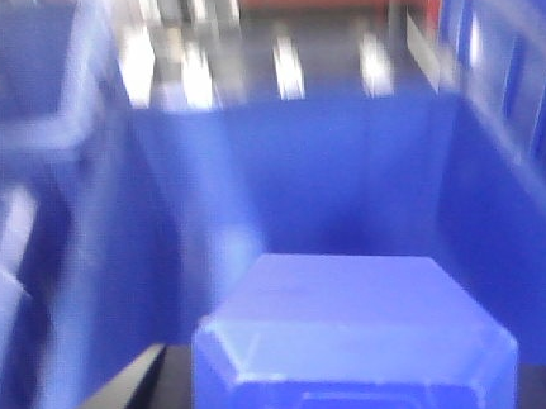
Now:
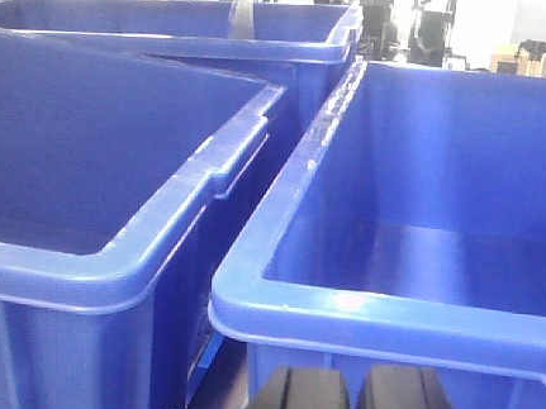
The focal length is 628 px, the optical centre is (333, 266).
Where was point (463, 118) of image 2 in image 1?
[241, 144]
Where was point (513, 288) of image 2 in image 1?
hidden
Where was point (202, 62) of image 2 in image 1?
out of view
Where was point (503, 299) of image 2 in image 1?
hidden
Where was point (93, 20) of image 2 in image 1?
out of view
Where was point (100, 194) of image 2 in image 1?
out of view
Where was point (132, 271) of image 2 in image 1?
out of view
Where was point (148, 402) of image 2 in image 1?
out of view
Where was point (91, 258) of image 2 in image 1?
out of view
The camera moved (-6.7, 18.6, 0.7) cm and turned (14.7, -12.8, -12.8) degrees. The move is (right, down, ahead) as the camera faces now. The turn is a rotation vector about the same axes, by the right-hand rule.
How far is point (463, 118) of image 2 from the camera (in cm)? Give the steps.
Match in image 1: (241, 144)
Lens distortion: small
With the camera's turn undone = (241, 144) rotated by (-14.7, 12.8, 12.8) degrees = (393, 305)
Shift in y = 305 - 118 = 187 px
Pixels from centre = 305 - 266 = 39 px
Depth = (focal length * move down - pixels from centre * move ahead) / shift = (628 * 18.6 - 39 * 0.7) / 187 = (11680.8 - 27.3) / 187 = 11653.5 / 187 = 62.3 cm
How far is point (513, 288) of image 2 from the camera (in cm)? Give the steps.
Match in image 1: hidden, so can't triangulate
Depth by eye ~ 58.1 cm
